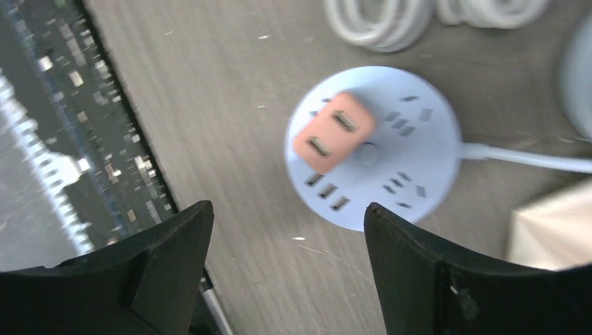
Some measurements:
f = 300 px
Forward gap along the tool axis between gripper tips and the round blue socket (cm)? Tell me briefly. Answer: Approx. 4.3 centimeters.
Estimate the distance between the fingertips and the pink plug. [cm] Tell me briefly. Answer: Roughly 4.4 centimeters.
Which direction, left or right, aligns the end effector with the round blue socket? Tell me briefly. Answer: right
